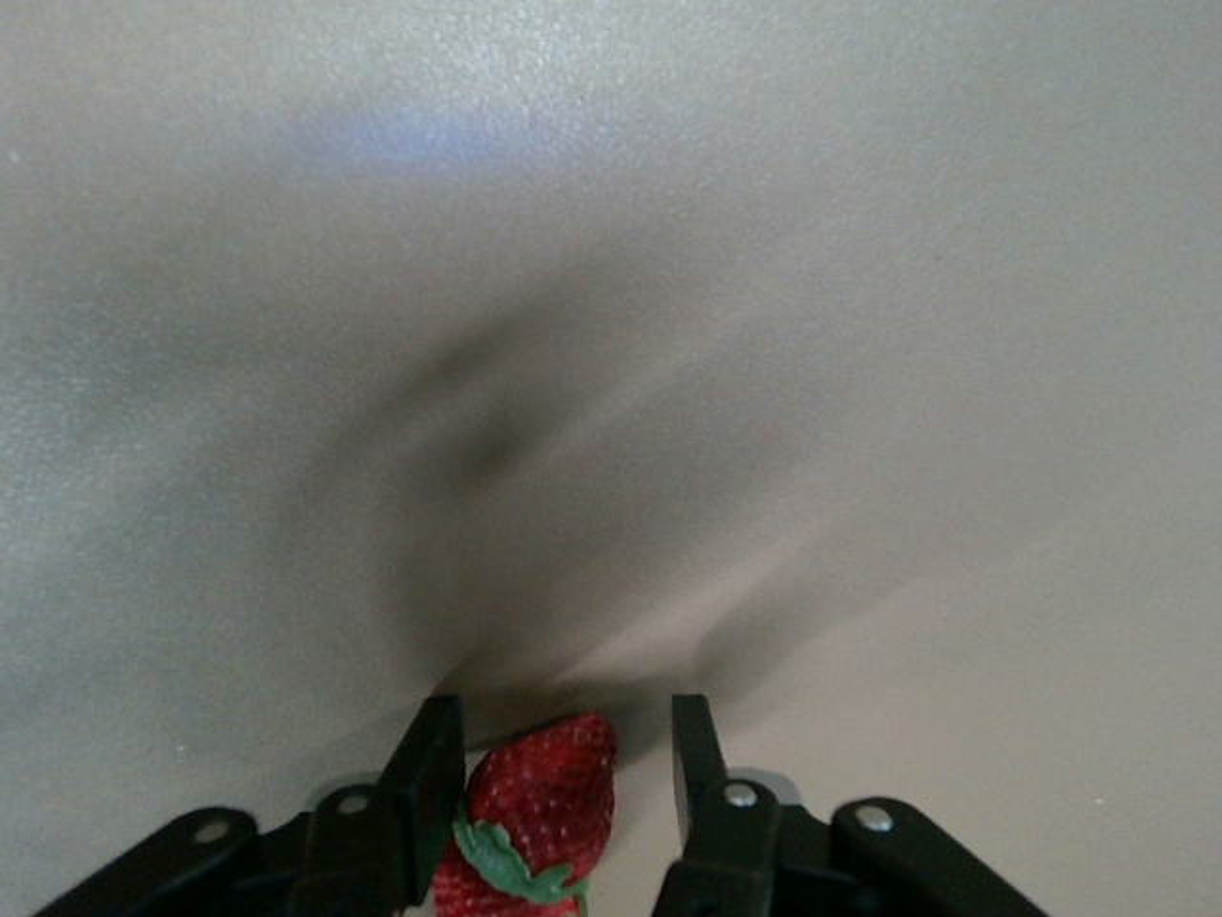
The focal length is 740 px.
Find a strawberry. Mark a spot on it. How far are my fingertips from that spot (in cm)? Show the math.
Where the fingertips would meet: at (567, 730), depth ≈ 16.4 cm
Strawberry: at (556, 793), depth ≈ 14.7 cm
Ahead = object depth - fingertip depth = 14.7 - 16.4 = -1.7 cm
Right of the fingertips ≈ -0.1 cm
Down from the fingertips ≈ 0.7 cm
Straight-line distance = √(ahead² + right² + down²) = √((-1.7)² + (-0.1)² + 0.7²) = 1.8 cm
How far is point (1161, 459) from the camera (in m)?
0.169
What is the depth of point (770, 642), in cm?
16.6
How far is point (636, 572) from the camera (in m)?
0.153
